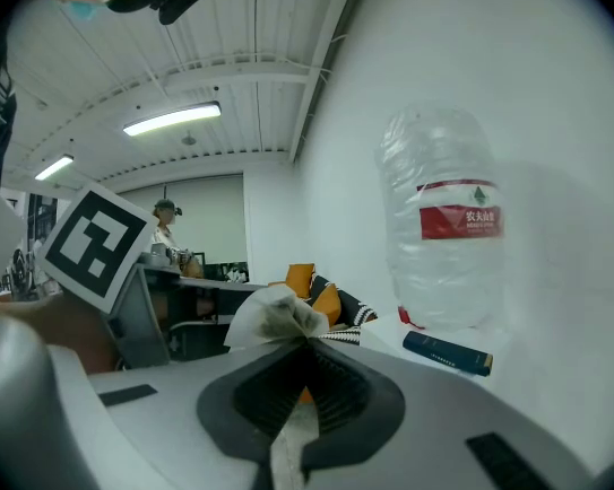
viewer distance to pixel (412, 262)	0.30 metres
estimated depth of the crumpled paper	0.10 metres
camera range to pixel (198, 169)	2.90 metres
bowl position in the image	Bowl not found
